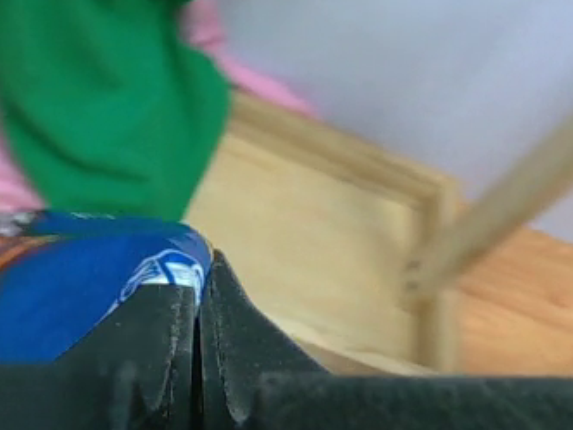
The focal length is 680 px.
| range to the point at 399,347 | 61.6 centimeters. |
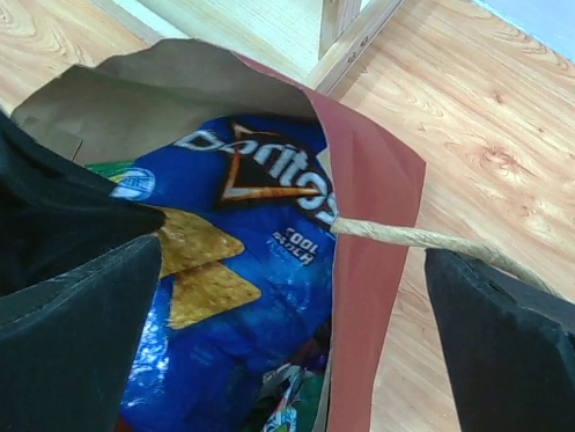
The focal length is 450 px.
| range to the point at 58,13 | 50.5 centimeters. |
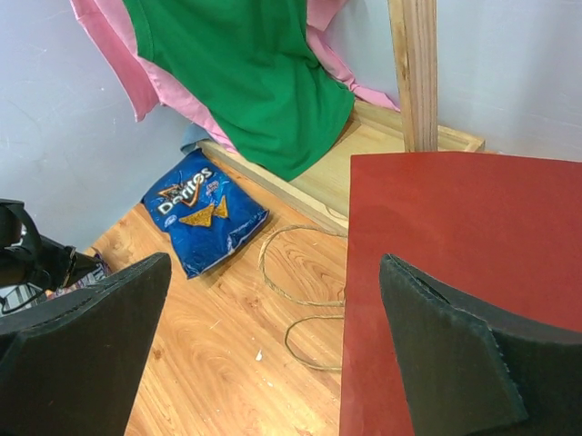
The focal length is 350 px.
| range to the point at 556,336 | 6.4 centimeters. |
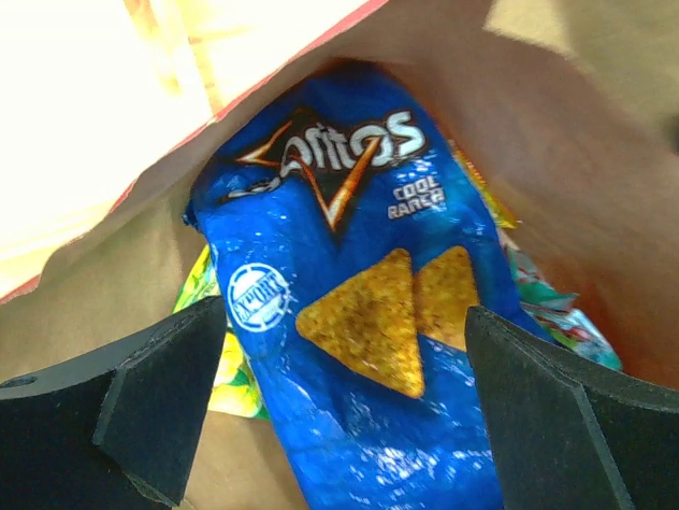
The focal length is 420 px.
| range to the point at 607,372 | 8.7 centimeters. |
